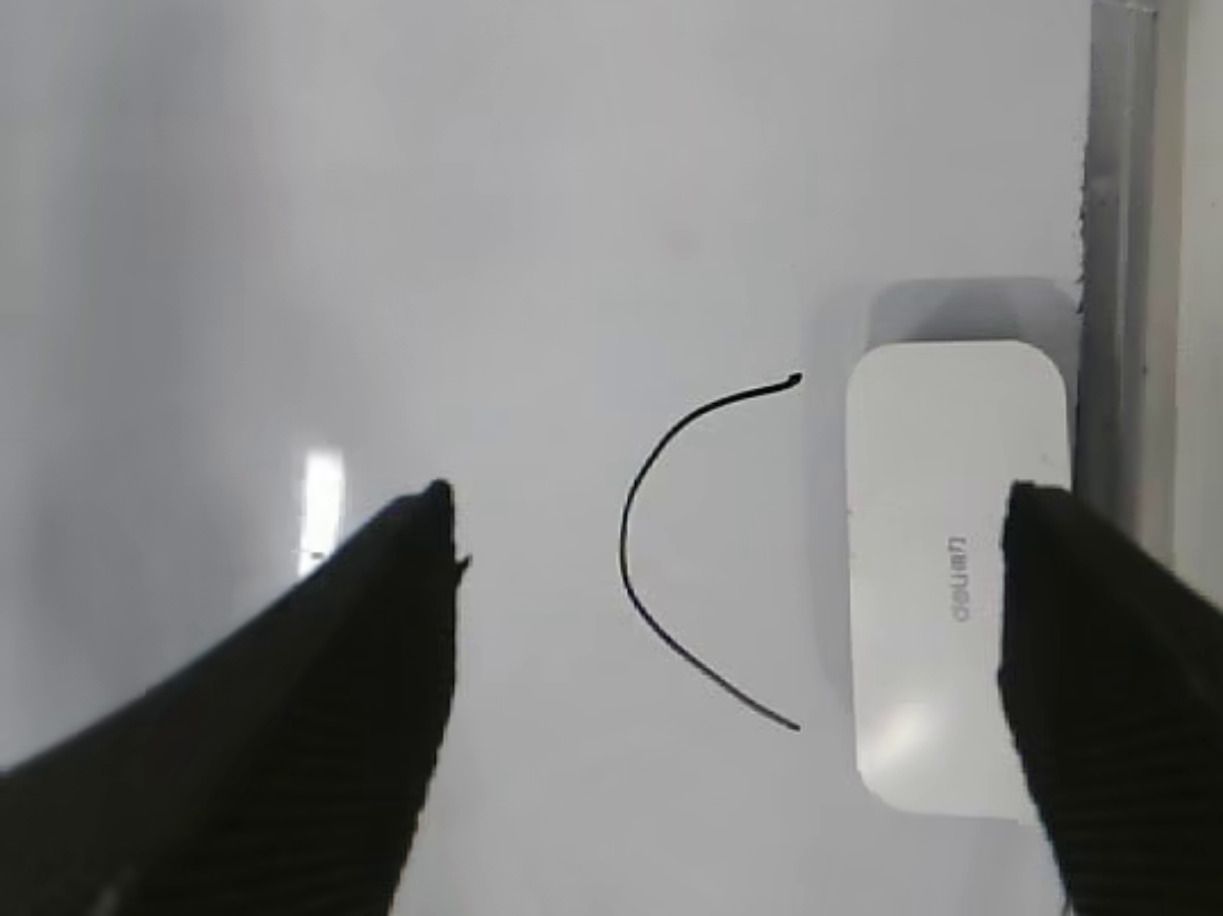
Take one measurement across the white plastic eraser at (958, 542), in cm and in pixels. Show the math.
True size ≈ 13.1 cm
Edges: (958, 344), (958, 814)
Size in the image = 814 − 344 = 470 px
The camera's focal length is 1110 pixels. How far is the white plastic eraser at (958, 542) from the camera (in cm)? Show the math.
Distance = focal length × true size / size in the image = 1110 × 13.1 / 470 = 30.9 cm
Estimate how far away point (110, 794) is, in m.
0.07
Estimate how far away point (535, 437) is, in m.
0.37
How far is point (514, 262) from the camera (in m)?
0.37
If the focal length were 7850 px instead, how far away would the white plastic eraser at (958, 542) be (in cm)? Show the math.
Distance = focal length × true size / size in the image = 7850 × 13.1 / 470 = 218.8 cm
